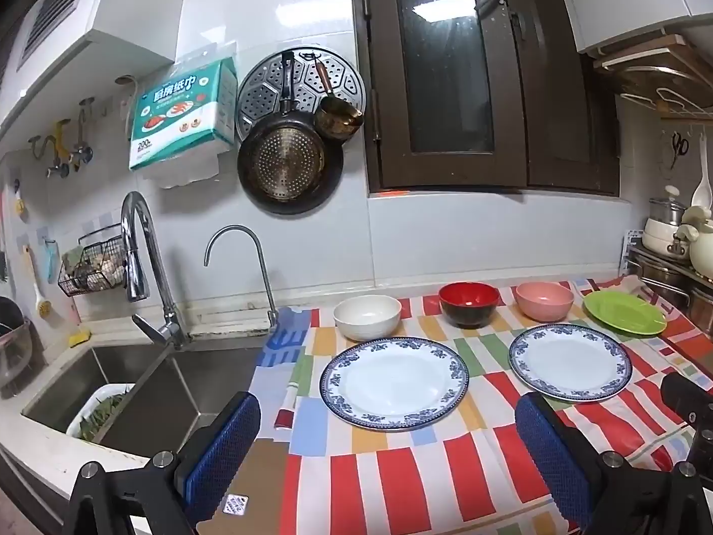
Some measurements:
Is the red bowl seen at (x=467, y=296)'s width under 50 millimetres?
no
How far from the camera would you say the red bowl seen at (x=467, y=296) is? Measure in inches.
24.6 inches from the camera.
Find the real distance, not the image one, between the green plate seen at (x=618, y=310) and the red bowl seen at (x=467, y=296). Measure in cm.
My estimate is 38.6 centimetres.
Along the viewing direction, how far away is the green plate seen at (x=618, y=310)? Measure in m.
0.585 metres, roughly.
